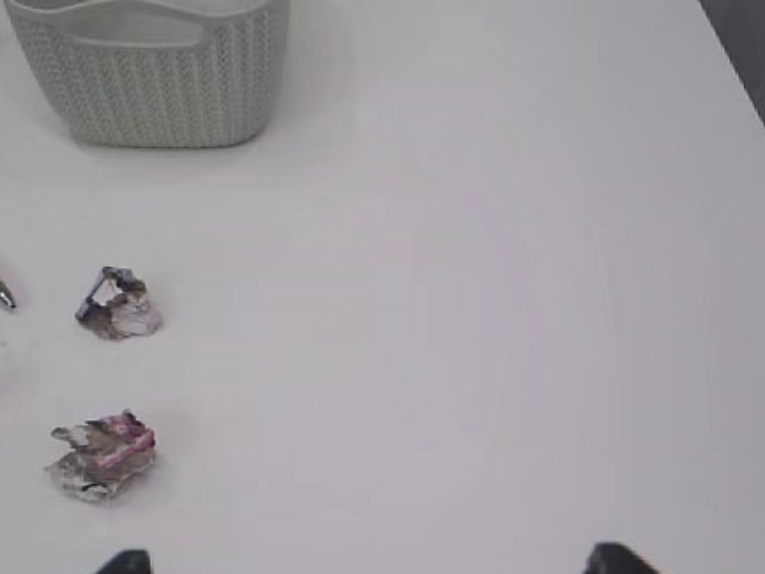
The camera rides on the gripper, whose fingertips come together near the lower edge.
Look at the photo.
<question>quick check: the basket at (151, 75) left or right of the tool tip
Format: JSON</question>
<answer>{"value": "left"}</answer>
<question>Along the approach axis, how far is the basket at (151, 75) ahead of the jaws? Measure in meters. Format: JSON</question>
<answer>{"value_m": 0.405}</answer>
